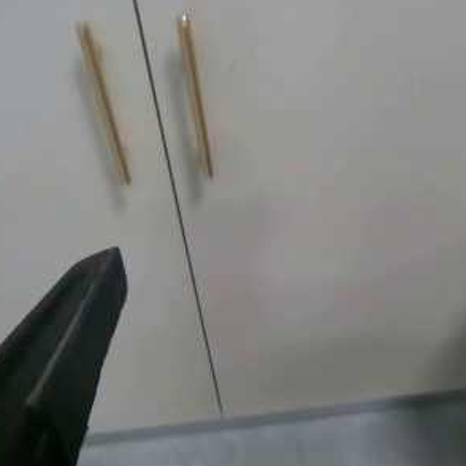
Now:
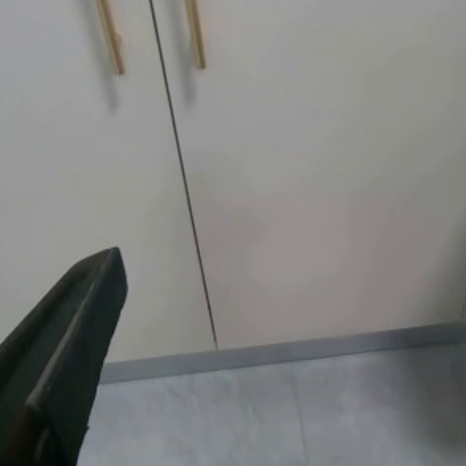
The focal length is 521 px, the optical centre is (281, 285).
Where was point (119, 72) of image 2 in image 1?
[126, 180]
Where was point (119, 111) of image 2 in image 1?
[125, 212]
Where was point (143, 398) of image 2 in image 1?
[148, 459]
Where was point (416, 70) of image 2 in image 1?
[426, 167]
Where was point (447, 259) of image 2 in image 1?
[455, 332]
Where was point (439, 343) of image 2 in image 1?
[446, 400]
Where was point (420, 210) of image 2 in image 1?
[429, 290]
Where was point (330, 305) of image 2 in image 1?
[337, 375]
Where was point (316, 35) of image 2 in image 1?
[325, 139]
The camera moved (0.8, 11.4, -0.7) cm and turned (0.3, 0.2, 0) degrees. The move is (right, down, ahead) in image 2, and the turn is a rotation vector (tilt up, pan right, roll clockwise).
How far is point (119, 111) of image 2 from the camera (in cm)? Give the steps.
Same point in image 1: (125, 212)
Lens distortion: small
Without the rotation = (125, 212) rotated by (-0.3, -0.2, 0) degrees = (123, 215)
Parallax in y = 215 − 111 = 104 px
Pixels from centre = 215 − 285 = -70 px
Depth = (focal length × move down − pixels from centre × move ahead) / parallax = (521 × 11.4 − (-70) × (-0.7)) / 104 = (5939.4 − 49) / 104 = 5890.4 / 104 = 56.6 cm
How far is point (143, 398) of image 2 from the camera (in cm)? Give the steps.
Same point in image 1: (148, 459)
Lens distortion: small
Without the rotation = (148, 459) rotated by (-0.3, -0.2, 0) degrees = (146, 462)
Parallax in y = 462 − 398 = 64 px
Pixels from centre = 462 − 285 = 177 px
Depth = (focal length × move down − pixels from centre × move ahead) / parallax = (521 × 11.4 − 177 × (-0.7)) / 64 = (5939.4 − (-123.9)) / 64 = 6063.3 / 64 = 94.7 cm
